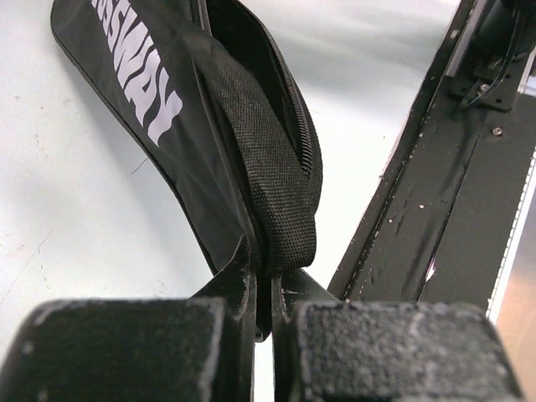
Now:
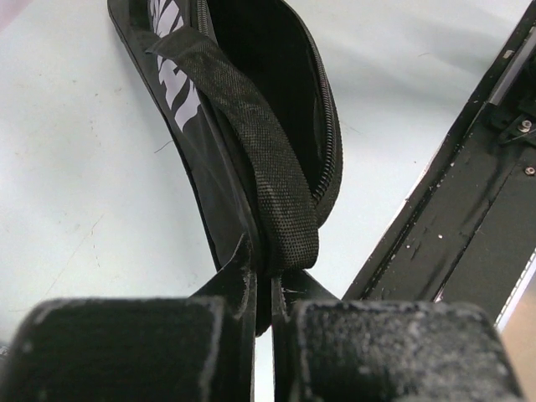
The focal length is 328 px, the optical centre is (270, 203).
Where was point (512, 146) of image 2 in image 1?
[474, 110]
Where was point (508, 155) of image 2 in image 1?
[473, 119]
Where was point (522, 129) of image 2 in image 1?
[480, 92]
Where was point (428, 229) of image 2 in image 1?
[408, 201]
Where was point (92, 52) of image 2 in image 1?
[37, 67]
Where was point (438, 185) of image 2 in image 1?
[410, 156]
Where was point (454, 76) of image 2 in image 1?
[408, 56]
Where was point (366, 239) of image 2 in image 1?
[345, 220]
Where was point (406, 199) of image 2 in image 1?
[381, 176]
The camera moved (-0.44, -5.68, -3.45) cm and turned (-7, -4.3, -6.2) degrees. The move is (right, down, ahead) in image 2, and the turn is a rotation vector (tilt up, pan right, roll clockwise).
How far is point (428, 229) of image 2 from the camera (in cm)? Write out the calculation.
In image 1: (408, 201)
Lens distortion: small
Corrected for the turn = (408, 201) rotated by (7, 4.3, 6.2) degrees = (440, 177)
Disparity in y = 177 - 229 = -52 px
Pixels from centre = 177 - 203 = -26 px
Depth = (focal length * move down - pixels from centre * move ahead) / disparity = (328 * (-5.68) - (-26) * (-3.45)) / (-52) = (-1863.04 - 89.7) / (-52) = -1952.74 / (-52) = 37.6 cm
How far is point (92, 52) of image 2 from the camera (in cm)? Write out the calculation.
In image 1: (37, 67)
Lens distortion: small
Corrected for the turn = (37, 67) rotated by (7, 4.3, 6.2) degrees = (77, 1)
Disparity in y = 1 - 52 = -51 px
Pixels from centre = 1 - 203 = -202 px
Depth = (focal length * move down - pixels from centre * move ahead) / disparity = (328 * (-5.68) - (-202) * (-3.45)) / (-51) = (-1863.04 - 696.9) / (-51) = -2559.94 / (-51) = 50.2 cm
